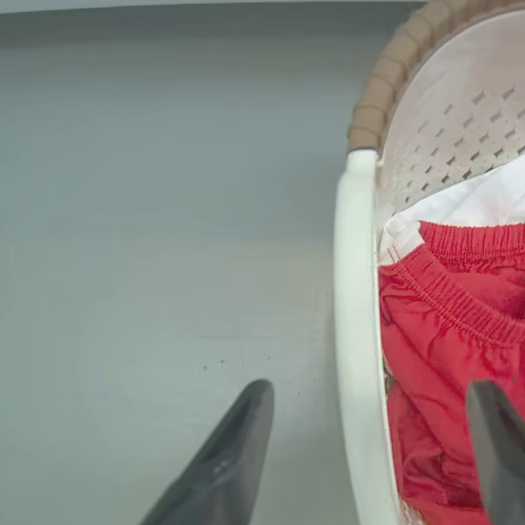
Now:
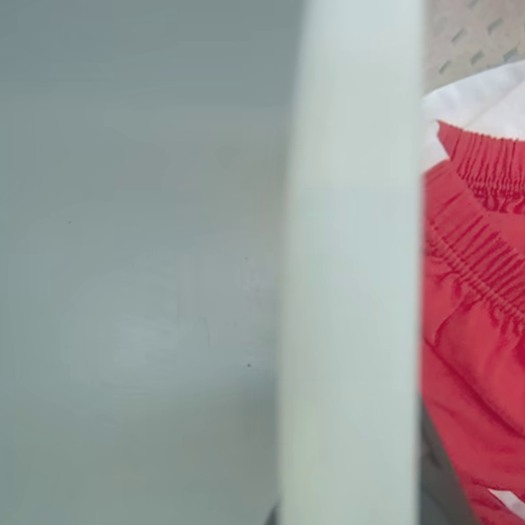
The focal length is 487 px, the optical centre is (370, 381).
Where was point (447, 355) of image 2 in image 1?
[435, 364]
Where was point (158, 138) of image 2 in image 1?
[242, 242]
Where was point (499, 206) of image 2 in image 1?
[466, 269]
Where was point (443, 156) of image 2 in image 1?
[421, 242]
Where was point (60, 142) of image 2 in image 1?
[179, 248]
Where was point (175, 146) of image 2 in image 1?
[253, 246]
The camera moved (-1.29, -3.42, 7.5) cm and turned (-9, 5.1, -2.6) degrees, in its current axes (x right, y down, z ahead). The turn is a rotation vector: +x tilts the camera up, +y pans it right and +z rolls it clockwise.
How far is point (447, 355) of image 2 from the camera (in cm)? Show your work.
Same point in image 1: (435, 364)
Lens distortion: small
With the camera's turn undone = (435, 364) rotated by (9, -5.1, 2.6) degrees = (394, 289)
Disparity in y = 289 - 355 = -66 px
Pixels from centre = 289 - 381 = -92 px
Depth = (focal length * move down - pixels from centre * move ahead) / disparity = (487 * (-3.42) - (-92) * 7.5) / (-66) = (-1665.54 - (-690)) / (-66) = -975.54 / (-66) = 14.8 cm
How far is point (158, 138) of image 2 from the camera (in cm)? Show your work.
Same point in image 1: (242, 242)
Lens distortion: too large to triangulate
Depth ≈ 18.1 cm
